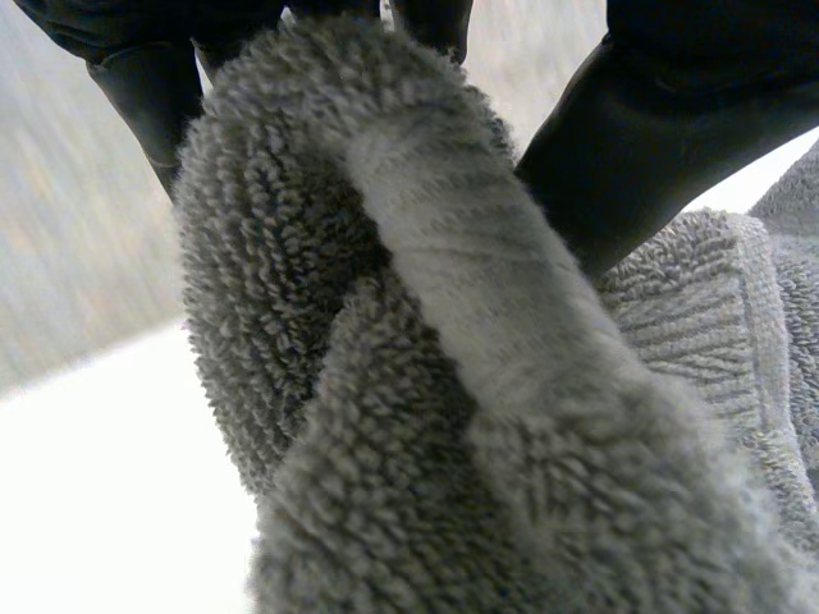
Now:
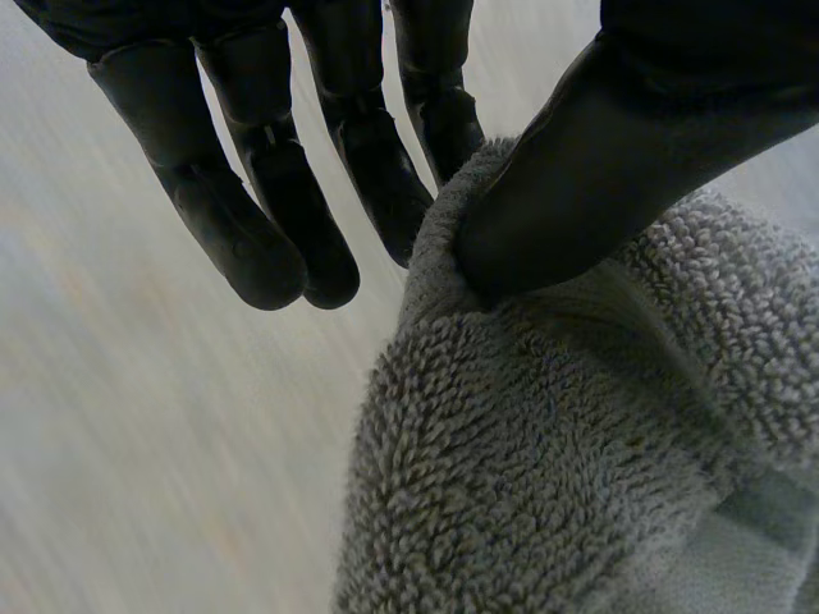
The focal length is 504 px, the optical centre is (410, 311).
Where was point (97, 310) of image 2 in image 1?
out of view
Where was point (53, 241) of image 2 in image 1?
out of view
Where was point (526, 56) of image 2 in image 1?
out of view
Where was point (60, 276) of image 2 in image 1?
out of view
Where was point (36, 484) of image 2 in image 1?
out of view
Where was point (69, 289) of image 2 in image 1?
out of view
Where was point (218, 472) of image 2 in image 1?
[23, 176]
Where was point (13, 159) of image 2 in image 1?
out of view
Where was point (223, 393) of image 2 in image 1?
[33, 90]
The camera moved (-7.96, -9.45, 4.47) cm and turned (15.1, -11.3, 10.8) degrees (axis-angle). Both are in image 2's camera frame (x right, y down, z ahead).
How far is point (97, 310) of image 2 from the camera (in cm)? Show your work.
In image 1: out of view, so can't triangulate
Estimated depth ≈ 47.3 cm
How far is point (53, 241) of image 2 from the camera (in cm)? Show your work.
In image 1: out of view, so can't triangulate
Estimated depth ≈ 46.3 cm
